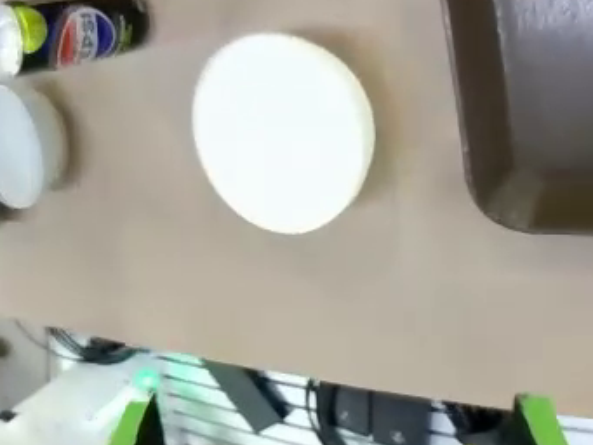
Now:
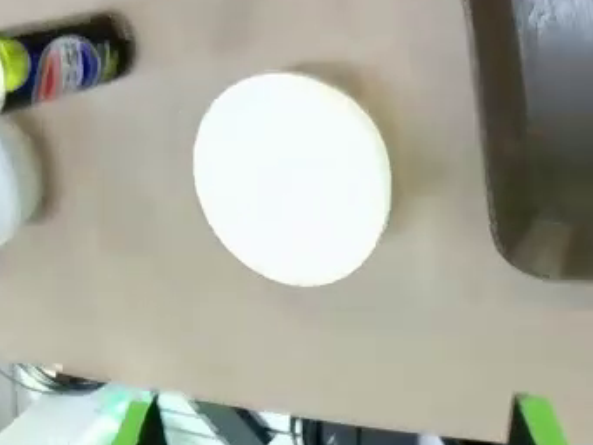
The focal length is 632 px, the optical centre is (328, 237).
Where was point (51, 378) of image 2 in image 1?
[82, 347]
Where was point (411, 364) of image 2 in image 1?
[402, 324]
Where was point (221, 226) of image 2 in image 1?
[218, 181]
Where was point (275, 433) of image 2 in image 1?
[292, 408]
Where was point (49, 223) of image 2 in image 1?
[73, 189]
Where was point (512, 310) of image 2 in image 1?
[497, 269]
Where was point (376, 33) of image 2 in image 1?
out of view
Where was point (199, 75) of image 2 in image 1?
[206, 43]
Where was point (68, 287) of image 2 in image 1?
[90, 251]
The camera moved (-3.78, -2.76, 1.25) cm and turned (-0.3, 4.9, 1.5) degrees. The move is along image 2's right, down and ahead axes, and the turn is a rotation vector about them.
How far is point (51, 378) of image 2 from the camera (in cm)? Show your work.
Match in image 1: (82, 347)
Lens distortion: too large to triangulate
Depth ≈ 77.5 cm
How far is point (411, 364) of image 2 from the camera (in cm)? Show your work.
Match in image 1: (402, 324)
Lens distortion: small
Corrected for the turn = (402, 324) rotated by (0.3, -4.9, -1.5) degrees = (350, 319)
Disparity in x = 350 - 411 = -61 px
Pixels from centre = 350 - 328 = 22 px
Depth = (focal length · move right - pixels from centre · move ahead) / disparity = (632 · (-3.78) - 22 · 1.25) / (-61) = (-2388.96 - 27.5) / (-61) = -2416.46 / (-61) = 39.6 cm
